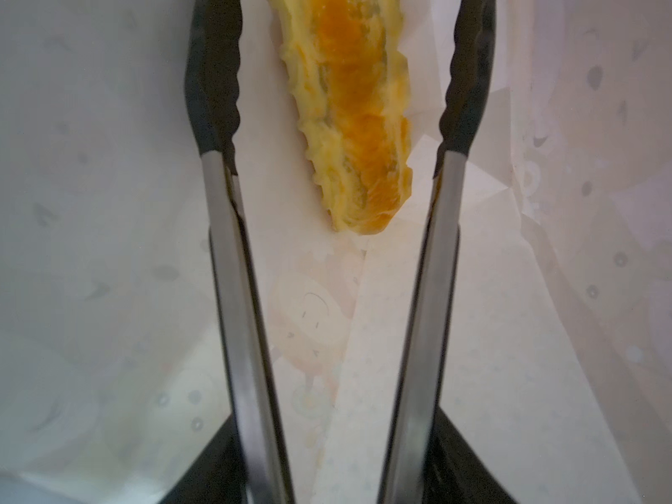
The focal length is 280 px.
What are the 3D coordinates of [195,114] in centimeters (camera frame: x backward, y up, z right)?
(-8.1, 3.7, -4.0)

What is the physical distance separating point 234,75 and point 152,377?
0.144 meters

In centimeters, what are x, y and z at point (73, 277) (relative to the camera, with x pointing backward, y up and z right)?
(-12.0, -1.0, -11.0)

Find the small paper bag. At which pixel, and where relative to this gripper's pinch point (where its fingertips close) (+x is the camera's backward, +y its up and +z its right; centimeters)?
[74,227], offset (-2.2, 5.9, -10.7)

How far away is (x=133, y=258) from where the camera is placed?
0.439 feet

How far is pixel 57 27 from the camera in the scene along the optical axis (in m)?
0.101

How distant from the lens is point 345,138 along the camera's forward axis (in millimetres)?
152

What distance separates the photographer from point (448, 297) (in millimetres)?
72

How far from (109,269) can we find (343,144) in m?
0.125

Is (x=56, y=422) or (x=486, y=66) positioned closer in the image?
(x=486, y=66)

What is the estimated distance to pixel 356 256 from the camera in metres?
0.256

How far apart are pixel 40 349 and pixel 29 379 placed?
0.012m

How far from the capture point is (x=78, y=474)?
0.444ft

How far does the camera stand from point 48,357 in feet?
0.392

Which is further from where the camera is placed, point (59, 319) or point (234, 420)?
point (59, 319)

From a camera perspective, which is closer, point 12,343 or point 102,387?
point 12,343

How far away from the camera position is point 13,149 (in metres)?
0.100
